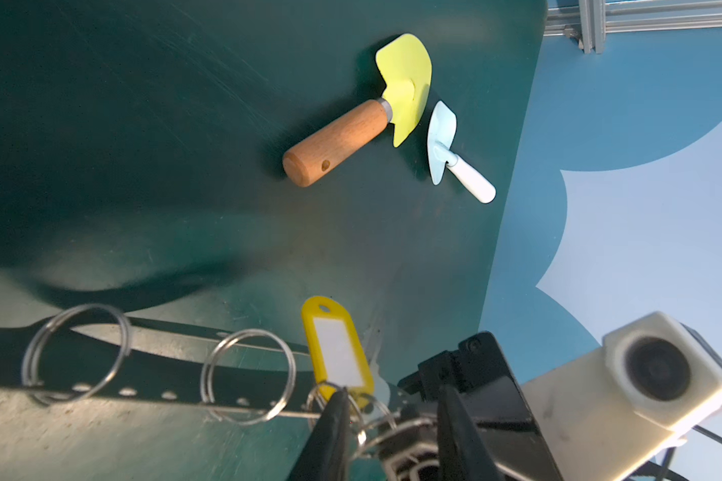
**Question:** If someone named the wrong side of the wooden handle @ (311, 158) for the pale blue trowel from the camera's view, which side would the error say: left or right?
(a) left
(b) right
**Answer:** (a) left

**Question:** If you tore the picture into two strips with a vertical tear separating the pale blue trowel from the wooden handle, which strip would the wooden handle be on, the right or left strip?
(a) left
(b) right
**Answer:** (a) left

